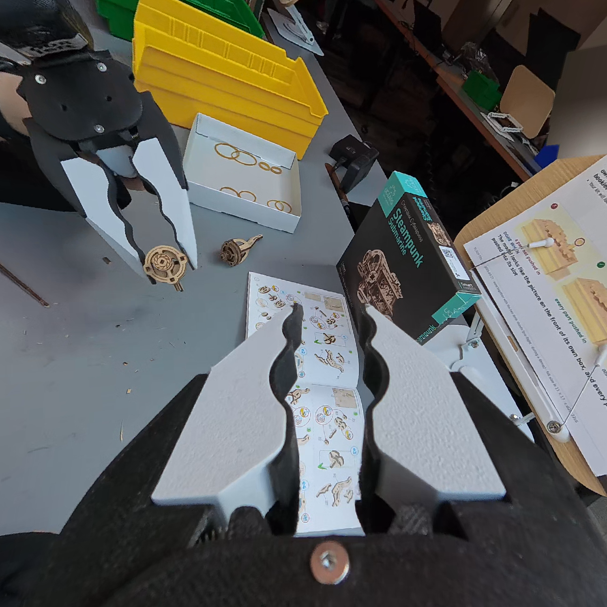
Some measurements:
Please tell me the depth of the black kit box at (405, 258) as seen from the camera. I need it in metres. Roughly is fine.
About 0.37 metres from the camera.
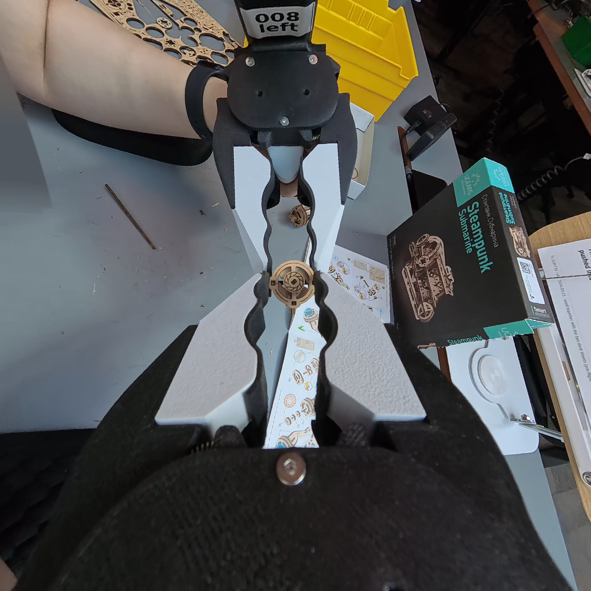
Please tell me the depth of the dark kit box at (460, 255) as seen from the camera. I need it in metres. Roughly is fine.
About 0.29 metres from the camera.
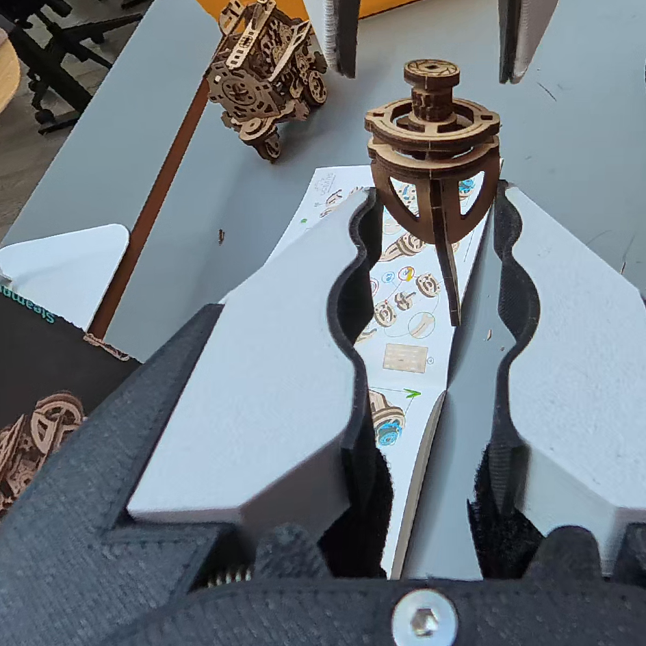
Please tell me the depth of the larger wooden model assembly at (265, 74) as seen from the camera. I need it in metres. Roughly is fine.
About 0.39 metres from the camera.
